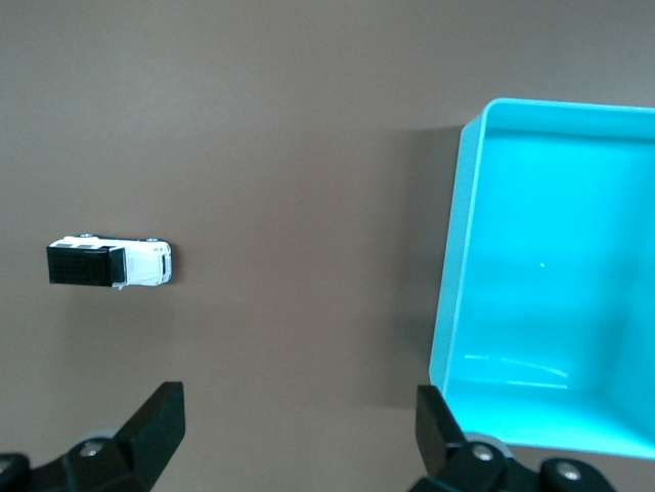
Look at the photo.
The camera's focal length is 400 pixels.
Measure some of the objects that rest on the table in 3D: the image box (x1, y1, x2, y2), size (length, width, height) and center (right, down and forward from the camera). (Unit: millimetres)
- white toy truck: [47, 234, 172, 289]; [119, 53, 52]; [-238, 15, 445] mm

